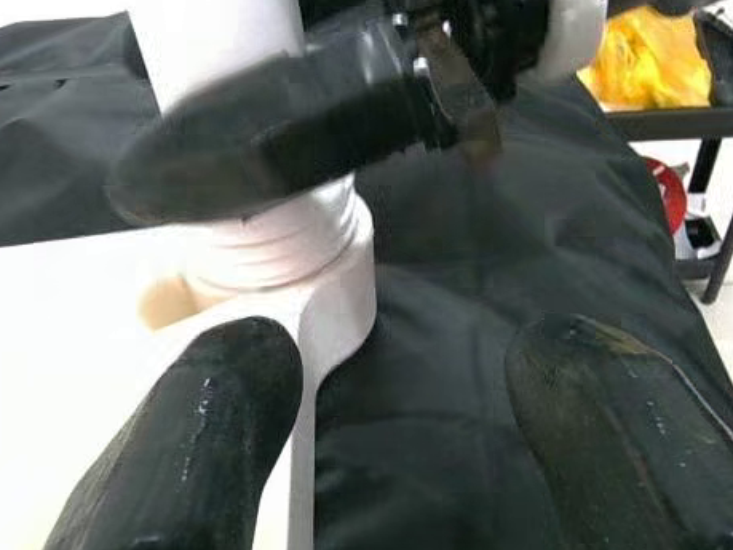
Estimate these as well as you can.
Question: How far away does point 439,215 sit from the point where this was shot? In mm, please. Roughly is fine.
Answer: 251

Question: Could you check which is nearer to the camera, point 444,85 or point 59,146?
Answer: point 444,85

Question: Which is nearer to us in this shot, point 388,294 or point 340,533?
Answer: point 340,533

